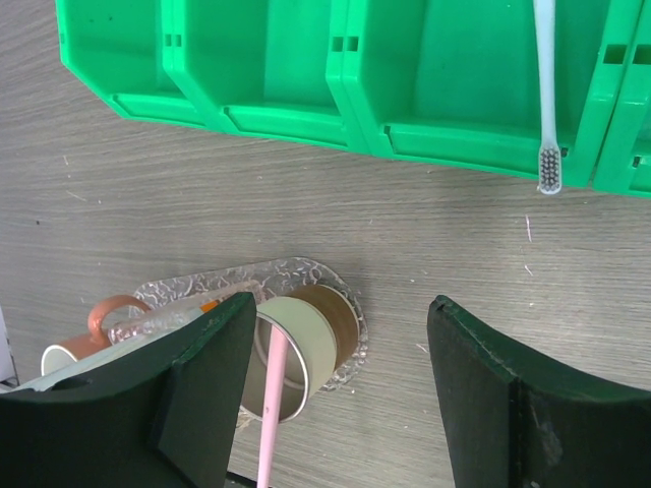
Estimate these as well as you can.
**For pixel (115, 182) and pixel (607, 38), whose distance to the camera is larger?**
Pixel (115, 182).

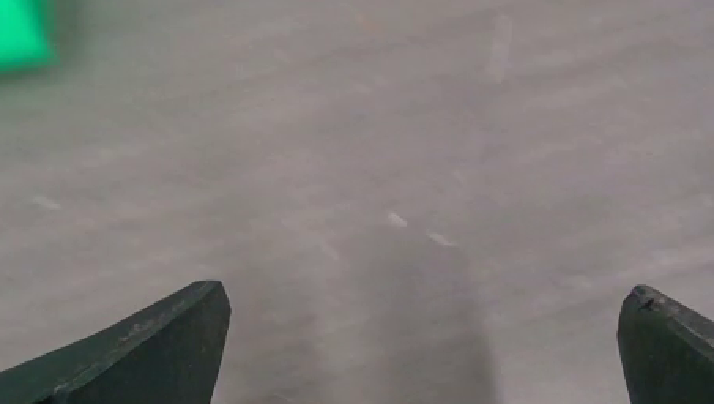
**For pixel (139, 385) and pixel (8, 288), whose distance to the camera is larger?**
Pixel (8, 288).

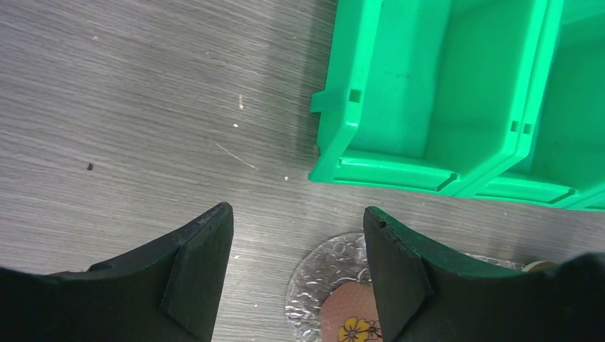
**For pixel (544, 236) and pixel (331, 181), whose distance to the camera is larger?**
Pixel (544, 236).

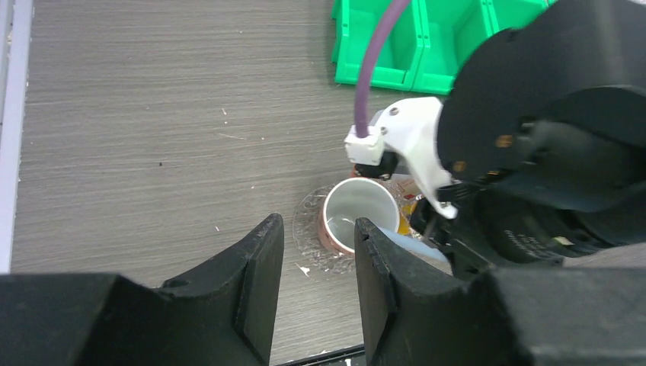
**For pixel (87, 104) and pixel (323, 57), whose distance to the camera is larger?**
Pixel (323, 57).

